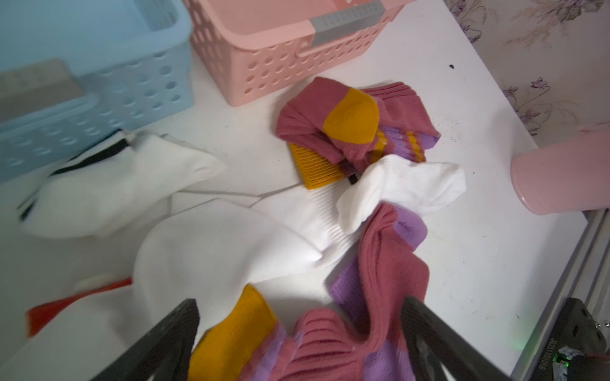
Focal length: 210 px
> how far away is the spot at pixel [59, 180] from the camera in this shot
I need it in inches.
5.1
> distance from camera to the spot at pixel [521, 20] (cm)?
36.6
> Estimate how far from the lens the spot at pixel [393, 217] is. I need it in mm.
214
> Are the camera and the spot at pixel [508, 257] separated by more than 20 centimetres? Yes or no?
Yes
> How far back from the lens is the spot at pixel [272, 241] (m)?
0.175
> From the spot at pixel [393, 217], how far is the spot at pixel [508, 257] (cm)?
20.1
